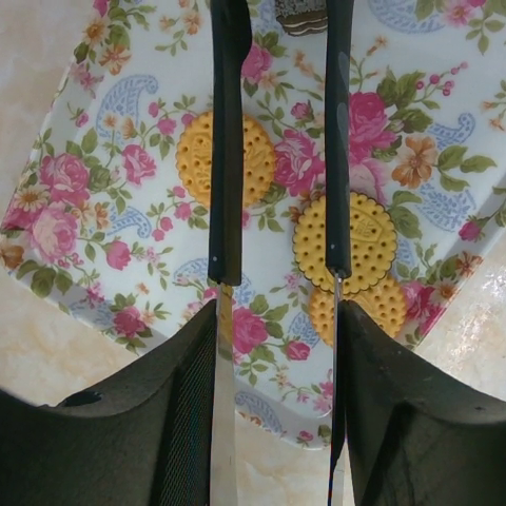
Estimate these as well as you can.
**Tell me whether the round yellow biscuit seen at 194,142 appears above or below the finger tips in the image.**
In the image, the round yellow biscuit seen at 194,142 is above the finger tips.

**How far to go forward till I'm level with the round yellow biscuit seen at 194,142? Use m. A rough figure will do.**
Around 0.10 m forward.

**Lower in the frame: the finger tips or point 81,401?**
In the frame, point 81,401 appears lower than the finger tips.

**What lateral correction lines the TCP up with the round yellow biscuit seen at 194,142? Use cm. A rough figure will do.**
4 cm left to line up with the round yellow biscuit seen at 194,142.

